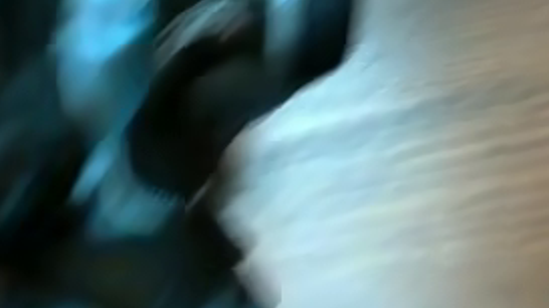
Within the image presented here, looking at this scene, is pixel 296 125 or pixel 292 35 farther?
pixel 296 125

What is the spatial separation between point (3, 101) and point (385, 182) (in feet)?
0.411

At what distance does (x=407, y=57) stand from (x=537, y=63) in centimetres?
4.0

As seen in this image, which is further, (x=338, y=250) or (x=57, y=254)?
(x=338, y=250)

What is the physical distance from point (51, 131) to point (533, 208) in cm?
16.7

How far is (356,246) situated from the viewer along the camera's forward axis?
0.247 meters

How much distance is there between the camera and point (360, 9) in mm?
181

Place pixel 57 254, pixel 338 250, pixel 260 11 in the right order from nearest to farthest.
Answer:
1. pixel 260 11
2. pixel 57 254
3. pixel 338 250

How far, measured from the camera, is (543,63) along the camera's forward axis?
0.197 m

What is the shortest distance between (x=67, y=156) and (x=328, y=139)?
0.267 ft

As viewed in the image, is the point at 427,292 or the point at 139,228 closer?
the point at 139,228

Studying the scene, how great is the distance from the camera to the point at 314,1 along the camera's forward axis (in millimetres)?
174

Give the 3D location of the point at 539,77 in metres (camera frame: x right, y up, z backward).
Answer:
(0.080, 0.023, -0.200)

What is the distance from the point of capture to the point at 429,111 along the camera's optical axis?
206 millimetres

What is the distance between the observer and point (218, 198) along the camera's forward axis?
226mm

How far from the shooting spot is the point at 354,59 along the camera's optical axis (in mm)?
191

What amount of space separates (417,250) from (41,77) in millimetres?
151

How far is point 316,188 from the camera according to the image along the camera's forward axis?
22.5cm

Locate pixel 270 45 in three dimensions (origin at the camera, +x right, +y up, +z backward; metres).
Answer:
(-0.001, 0.030, -0.179)

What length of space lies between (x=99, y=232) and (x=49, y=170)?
0.99 inches

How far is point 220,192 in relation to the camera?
224 millimetres

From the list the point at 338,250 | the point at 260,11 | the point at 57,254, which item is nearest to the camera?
the point at 260,11

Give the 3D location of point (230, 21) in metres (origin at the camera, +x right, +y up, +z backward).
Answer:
(-0.012, 0.035, -0.171)
